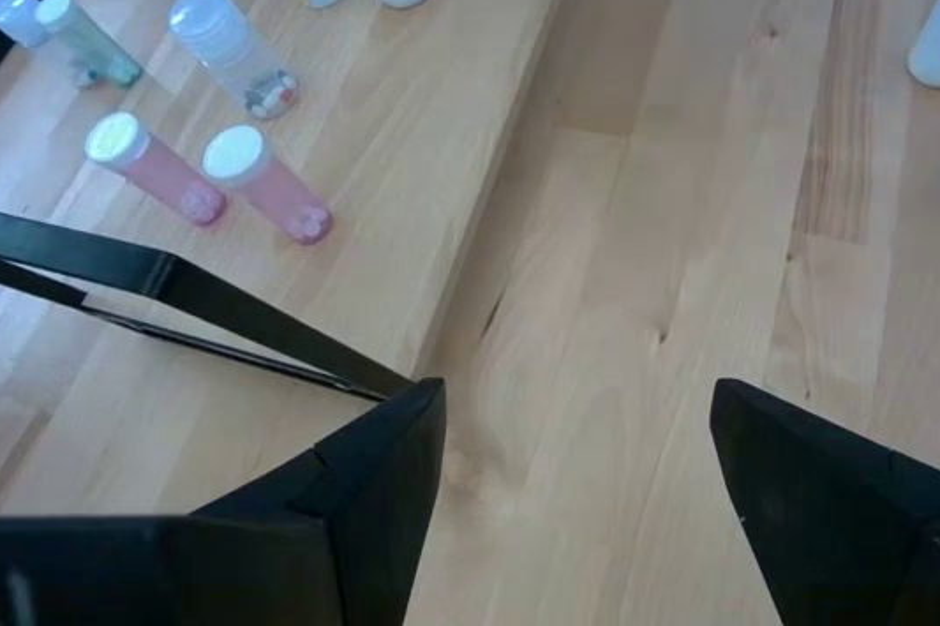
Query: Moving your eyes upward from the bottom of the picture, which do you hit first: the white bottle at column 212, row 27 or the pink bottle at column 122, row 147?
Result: the pink bottle
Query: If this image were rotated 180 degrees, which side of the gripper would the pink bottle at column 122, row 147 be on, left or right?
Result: right
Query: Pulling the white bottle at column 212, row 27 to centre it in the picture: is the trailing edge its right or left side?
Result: left
